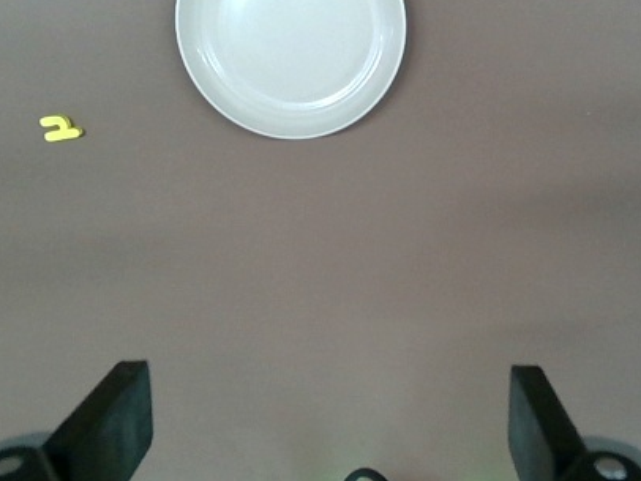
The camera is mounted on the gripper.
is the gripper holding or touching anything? no, nothing
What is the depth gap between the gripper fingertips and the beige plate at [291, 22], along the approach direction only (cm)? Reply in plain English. Around 40.2cm to go.
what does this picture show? a pale, glossy round plate and a small yellow piece shaped like a letter h sit on a plain brownish-grey surface, with dark gripper fingers at the bottom edge.
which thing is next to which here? a small yellow letter-shaped piece, left of a plate
